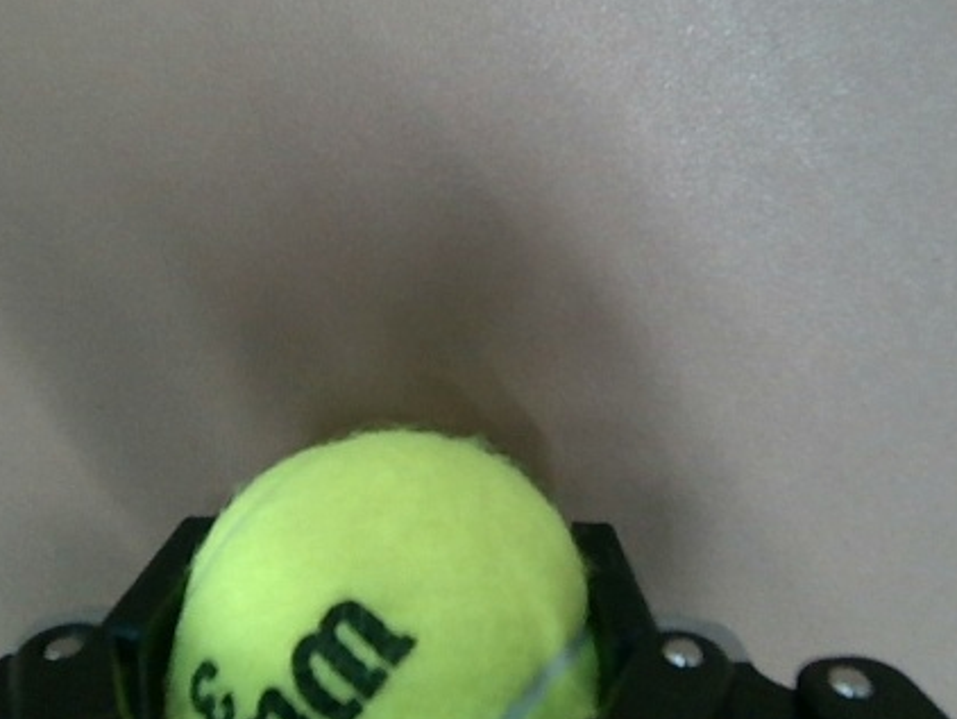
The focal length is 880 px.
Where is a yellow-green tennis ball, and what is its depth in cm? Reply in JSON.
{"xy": [382, 624], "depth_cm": 11.1}
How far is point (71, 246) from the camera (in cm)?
16.2
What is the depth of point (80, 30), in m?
0.157
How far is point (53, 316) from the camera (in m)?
0.164
